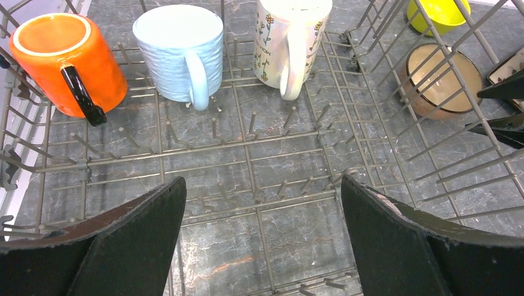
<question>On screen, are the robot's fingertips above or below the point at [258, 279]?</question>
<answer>above</answer>
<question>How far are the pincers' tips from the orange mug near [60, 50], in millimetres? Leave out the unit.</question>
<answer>254</answer>
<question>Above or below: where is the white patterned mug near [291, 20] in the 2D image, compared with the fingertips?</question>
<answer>above</answer>
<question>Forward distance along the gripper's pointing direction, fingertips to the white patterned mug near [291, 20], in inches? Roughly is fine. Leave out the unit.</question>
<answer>8</answer>
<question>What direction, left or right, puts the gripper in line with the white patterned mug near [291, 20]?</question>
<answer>right</answer>
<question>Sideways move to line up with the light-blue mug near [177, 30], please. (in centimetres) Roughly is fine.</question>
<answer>left 10</answer>
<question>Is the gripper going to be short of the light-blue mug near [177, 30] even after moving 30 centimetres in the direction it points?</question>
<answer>no</answer>
